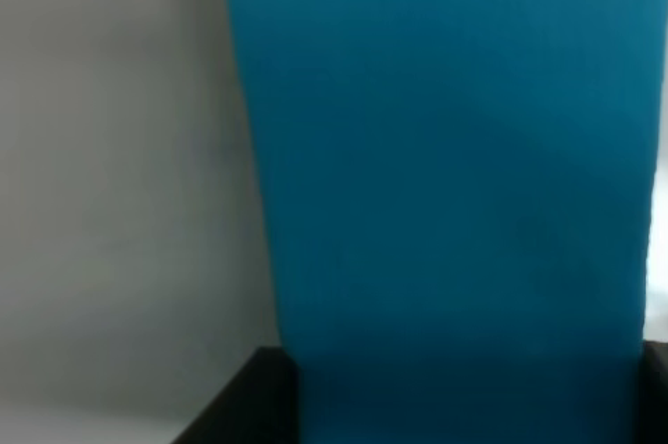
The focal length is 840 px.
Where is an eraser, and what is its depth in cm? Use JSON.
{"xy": [449, 203], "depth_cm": 10.2}
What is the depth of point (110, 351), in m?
0.134
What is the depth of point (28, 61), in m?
0.118
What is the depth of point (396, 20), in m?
0.095
